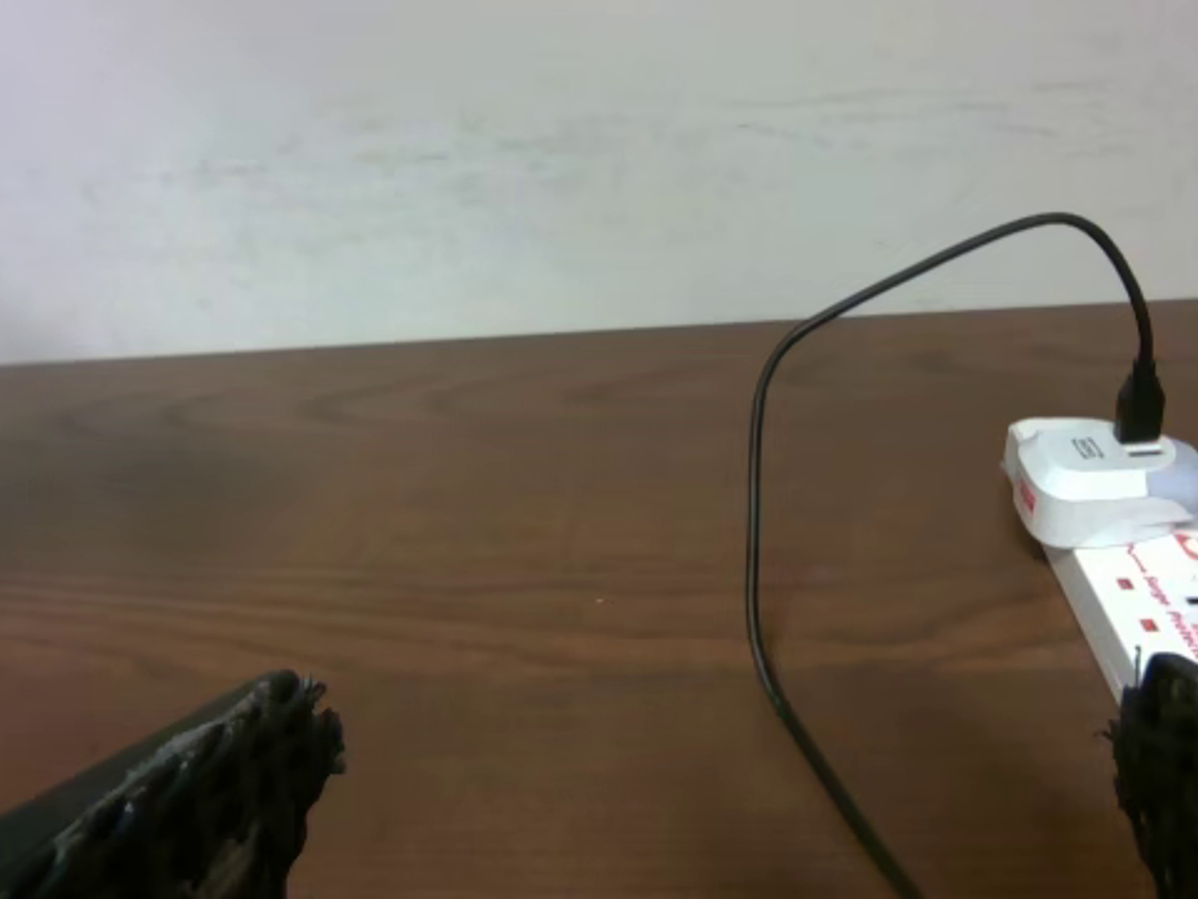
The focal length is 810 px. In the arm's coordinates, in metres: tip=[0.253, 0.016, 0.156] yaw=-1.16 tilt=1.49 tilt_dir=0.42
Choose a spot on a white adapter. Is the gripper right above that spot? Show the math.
White adapter: pixel (1166, 598)
Going straight down, the gripper lands: below the picture
Gap right in the picture ~ 0.156 m
Gap up in the picture ~ 0.170 m
Picture right, in the arm's axes = (cos(yaw), sin(yaw)) = (cos(-1.16), sin(-1.16)) = (0.399, -0.917)
Picture up, in the arm's axes = (-sin(yaw), cos(yaw)) = (0.917, 0.399)
Move = gap right * picture right + gap up * picture up = 0.156 * (0.399, -0.917) + 0.170 * (0.917, 0.399) = (0.218, -0.075) m
Goal = tip + move = (0.253, 0.016) + (0.218, -0.075) = (0.471, -0.059) m
Length of the move = sqrt(0.218**2 + (-0.075)**2) = 0.231 m
Lined up (within 0.02 m)? 0.231 >= 0.02, so no
